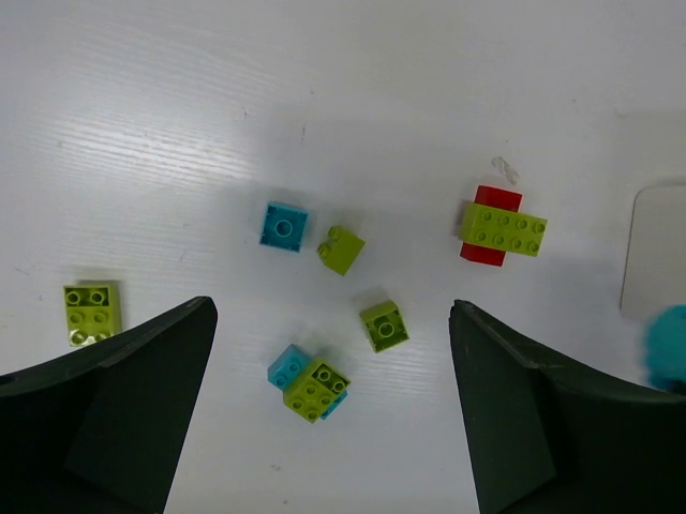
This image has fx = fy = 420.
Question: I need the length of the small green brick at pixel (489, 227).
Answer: 6.6 cm

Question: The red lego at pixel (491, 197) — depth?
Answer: 34.4 cm

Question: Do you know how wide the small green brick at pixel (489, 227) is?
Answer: 3.0 cm

